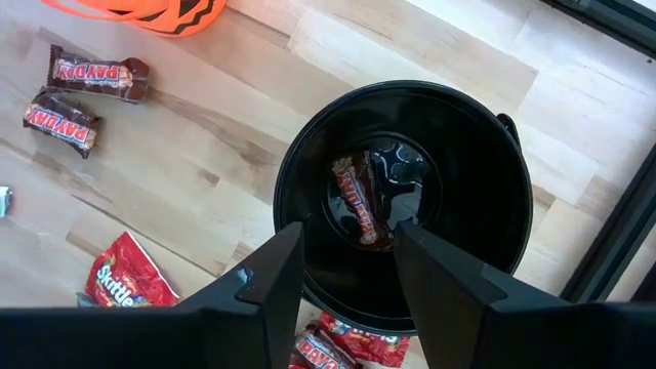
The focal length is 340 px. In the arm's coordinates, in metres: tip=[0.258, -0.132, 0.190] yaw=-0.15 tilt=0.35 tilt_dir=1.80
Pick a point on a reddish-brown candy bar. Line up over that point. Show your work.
Reddish-brown candy bar: at (352, 168)
Where the gripper would land: (367, 198)
Gap right in the image ≈ -0.013 m
Gap up in the image ≈ 0.025 m
Image right, in the arm's axes = (cos(yaw), sin(yaw)) = (cos(-0.15), sin(-0.15)) = (0.989, -0.149)
Image up, in the arm's axes = (-sin(yaw), cos(yaw)) = (0.149, 0.989)
Move = gap right × image right + gap up × image up = -0.013 × (0.989, -0.149) + 0.025 × (0.149, 0.989) = (-0.009, 0.027) m
New position = tip + move = (0.258, -0.132) + (-0.009, 0.027) = (0.249, -0.105) m
Distance to move = √((-0.009)² + 0.027²) = 0.028 m
Lined up before the move (within 0.02 m)? 0.028 ≥ 0.02, so no
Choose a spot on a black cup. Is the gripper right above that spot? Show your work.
Black cup: at (415, 113)
Where the gripper would land: (367, 198)
Gap right in the image ≈ 0.033 m
Gap up in the image ≈ 0.063 m
Image right, in the arm's axes = (cos(yaw), sin(yaw)) = (cos(-0.15), sin(-0.15)) = (0.989, -0.149)
Image up, in the arm's axes = (-sin(yaw), cos(yaw)) = (0.149, 0.989)
Move = gap right × image right + gap up × image up = 0.033 × (0.989, -0.149) + 0.063 × (0.149, 0.989) = (0.042, 0.057) m
New position = tip + move = (0.258, -0.132) + (0.042, 0.057) = (0.300, -0.075) m
Distance to move = √(0.042² + 0.057²) = 0.071 m
Lined up (within 0.02 m)? 0.071 ≥ 0.02, so no
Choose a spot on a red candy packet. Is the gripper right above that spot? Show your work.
Red candy packet: at (126, 282)
Where the gripper would land: (367, 198)
Gap right in the image ≈ -0.224 m
Gap up in the image ≈ -0.082 m
Image right, in the arm's axes = (cos(yaw), sin(yaw)) = (cos(-0.15), sin(-0.15)) = (0.989, -0.149)
Image up, in the arm's axes = (-sin(yaw), cos(yaw)) = (0.149, 0.989)
Move = gap right × image right + gap up × image up = -0.224 × (0.989, -0.149) + (-0.082) × (0.149, 0.989) = (-0.234, -0.048) m
New position = tip + move = (0.258, -0.132) + (-0.234, -0.048) = (0.024, -0.180) m
Distance to move = √((-0.234)² + (-0.048)²) = 0.239 m
Lined up (within 0.02 m)? 0.239 ≥ 0.02, so no
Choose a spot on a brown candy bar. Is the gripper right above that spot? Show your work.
Brown candy bar: at (113, 78)
Where the gripper would land: (367, 198)
Gap right in the image ≈ -0.221 m
Gap up in the image ≈ 0.104 m
Image right, in the arm's axes = (cos(yaw), sin(yaw)) = (cos(-0.15), sin(-0.15)) = (0.989, -0.149)
Image up, in the arm's axes = (-sin(yaw), cos(yaw)) = (0.149, 0.989)
Move = gap right × image right + gap up × image up = -0.221 × (0.989, -0.149) + 0.104 × (0.149, 0.989) = (-0.203, 0.136) m
New position = tip + move = (0.258, -0.132) + (-0.203, 0.136) = (0.055, 0.004) m
Distance to move = √((-0.203)² + 0.136²) = 0.244 m
Lined up (within 0.02 m)? 0.244 ≥ 0.02, so no
